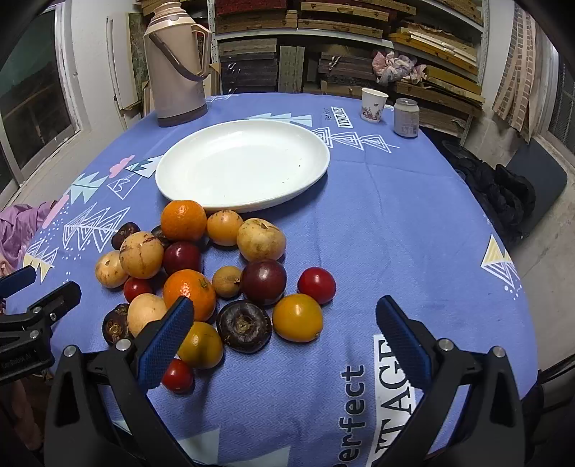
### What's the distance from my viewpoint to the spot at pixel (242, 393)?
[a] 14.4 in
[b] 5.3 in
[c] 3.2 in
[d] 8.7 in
b

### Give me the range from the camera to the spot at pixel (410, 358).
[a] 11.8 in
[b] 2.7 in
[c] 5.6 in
b

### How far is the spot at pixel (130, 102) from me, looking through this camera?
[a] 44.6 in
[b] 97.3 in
a

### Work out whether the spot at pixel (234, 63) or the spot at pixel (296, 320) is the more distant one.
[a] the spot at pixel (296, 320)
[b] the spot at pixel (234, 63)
b

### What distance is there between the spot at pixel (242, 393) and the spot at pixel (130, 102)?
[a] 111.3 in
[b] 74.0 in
b

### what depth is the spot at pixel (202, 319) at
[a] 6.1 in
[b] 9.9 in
a

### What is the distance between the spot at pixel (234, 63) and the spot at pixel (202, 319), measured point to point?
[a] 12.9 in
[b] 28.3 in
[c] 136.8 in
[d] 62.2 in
d

